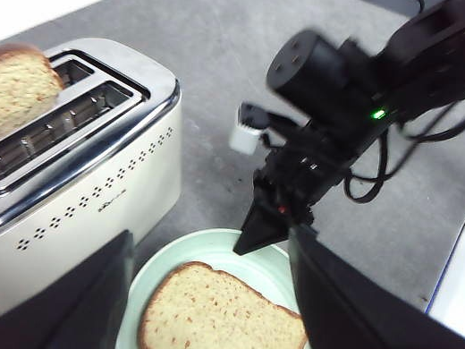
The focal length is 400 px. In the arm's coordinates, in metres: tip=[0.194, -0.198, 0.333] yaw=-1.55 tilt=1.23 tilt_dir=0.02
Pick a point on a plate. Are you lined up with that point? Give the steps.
Plate: pixel (264, 268)
Where the gripper would land, going straight down: below the picture
Error right in the picture ~ 0.057 m
Error up in the picture ~ 0.168 m
Picture right, in the arm's axes = (cos(yaw), sin(yaw)) = (cos(-1.55), sin(-1.55)) = (0.021, -1.000)
Picture up, in the arm's axes = (-sin(yaw), cos(yaw)) = (1.000, 0.021)
Move = error right * picture right + error up * picture up = 0.057 * (0.021, -1.000) + 0.168 * (1.000, 0.021) = (0.169, -0.053) m
New position = tip + move = (0.194, -0.198) + (0.169, -0.053) = (0.363, -0.251) m
Length of the move = sqrt(0.169**2 + (-0.053)**2) = 0.177 m
Lined up (within 0.02 m)? 0.177 >= 0.02, so no
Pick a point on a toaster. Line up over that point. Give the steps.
Toaster: pixel (18, 208)
Where the gripper would land, going straight down: below the picture
Error right in the picture ~ -0.136 m
Error up in the picture ~ 0.112 m
Picture right, in the arm's axes = (cos(yaw), sin(yaw)) = (cos(-1.55), sin(-1.55)) = (0.021, -1.000)
Picture up, in the arm's axes = (-sin(yaw), cos(yaw)) = (1.000, 0.021)
Move = error right * picture right + error up * picture up = -0.136 * (0.021, -1.000) + 0.112 * (1.000, 0.021) = (0.109, 0.138) m
New position = tip + move = (0.194, -0.198) + (0.109, 0.138) = (0.303, -0.060) m
Length of the move = sqrt(0.109**2 + 0.138**2) = 0.176 m
Lined up to begin with (within 0.02 m)? 0.176 >= 0.02, so no
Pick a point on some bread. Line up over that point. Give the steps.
Bread: pixel (202, 311)
Where the gripper would land, going straight down: below the picture
Error right in the picture ~ -0.008 m
Error up in the picture ~ 0.107 m
Picture right, in the arm's axes = (cos(yaw), sin(yaw)) = (cos(-1.55), sin(-1.55)) = (0.021, -1.000)
Picture up, in the arm's axes = (-sin(yaw), cos(yaw)) = (1.000, 0.021)
Move = error right * picture right + error up * picture up = -0.008 * (0.021, -1.000) + 0.107 * (1.000, 0.021) = (0.107, 0.010) m
New position = tip + move = (0.194, -0.198) + (0.107, 0.010) = (0.301, -0.188) m
Length of the move = sqrt(0.107**2 + 0.010**2) = 0.107 m
Lined up to begin with (within 0.02 m)? 0.107 >= 0.02, so no
